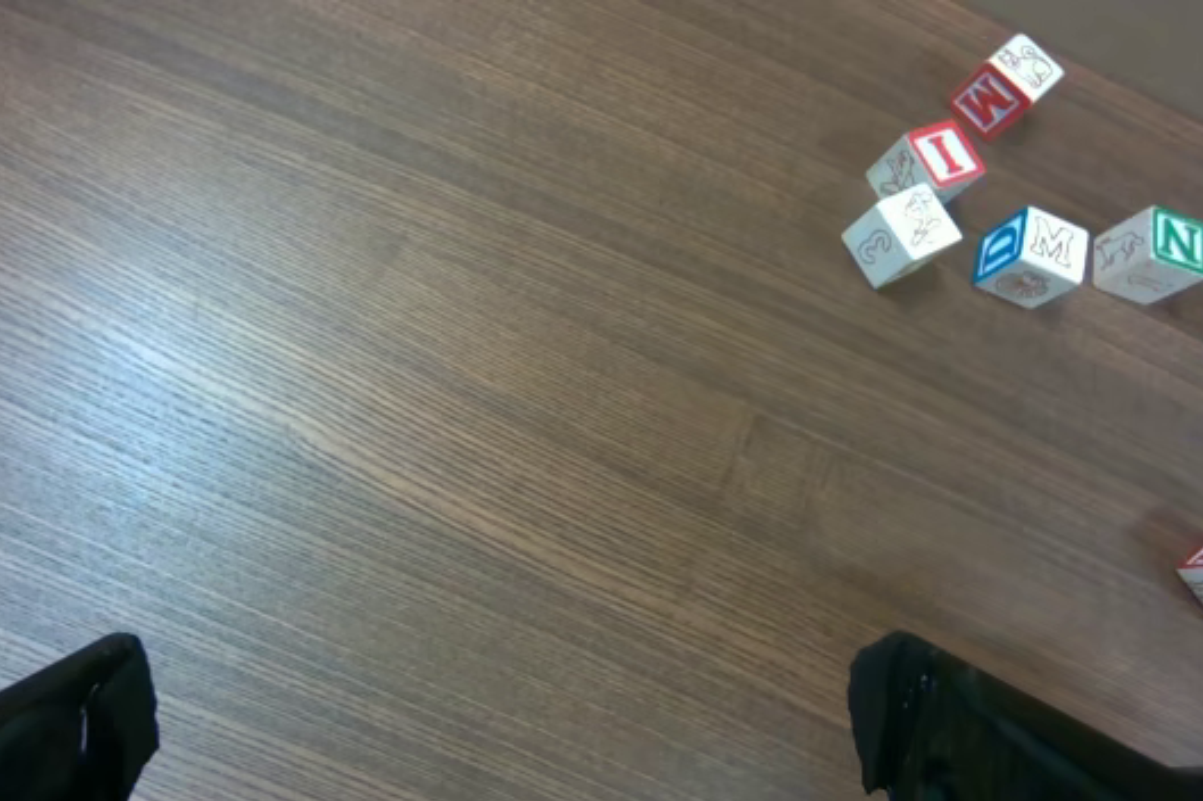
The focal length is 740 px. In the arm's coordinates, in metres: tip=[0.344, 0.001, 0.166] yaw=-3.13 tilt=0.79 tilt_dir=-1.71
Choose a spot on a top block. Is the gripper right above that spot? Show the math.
Top block: at (1022, 71)
Going straight down, the gripper lands at: (433, 661)
Error right in the picture: about 0.271 m
Error up in the picture: about 0.272 m
Picture right, in the arm's axes = (cos(yaw), sin(yaw)) = (cos(-3.13), sin(-3.13)) = (-1.000, -0.012)
Picture up, in the arm's axes = (-sin(yaw), cos(yaw)) = (0.012, -1.000)
Move = error right * picture right + error up * picture up = 0.271 * (-1.000, -0.012) + 0.272 * (0.012, -1.000) = (-0.268, -0.275) m
Goal = tip + move = (0.344, 0.001) + (-0.268, -0.275) = (0.076, -0.274) m
Distance to move = sqrt((-0.268)^2 + (-0.275)^2) = 0.384 m
Lined up (within 0.02 m)? 0.384 >= 0.02, so no
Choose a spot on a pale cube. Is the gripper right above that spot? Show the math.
Pale cube: at (901, 235)
Going straight down, the gripper lands at: (433, 661)
Error right in the picture: about 0.191 m
Error up in the picture: about 0.175 m
Picture right, in the arm's axes = (cos(yaw), sin(yaw)) = (cos(-3.13), sin(-3.13)) = (-1.000, -0.012)
Picture up, in the arm's axes = (-sin(yaw), cos(yaw)) = (0.012, -1.000)
Move = error right * picture right + error up * picture up = 0.191 * (-1.000, -0.012) + 0.175 * (0.012, -1.000) = (-0.189, -0.177) m
Goal = tip + move = (0.344, 0.001) + (-0.189, -0.177) = (0.155, -0.176) m
Distance to move = sqrt((-0.189)^2 + (-0.177)^2) = 0.259 m
Lined up (within 0.02 m)? 0.259 >= 0.02, so no
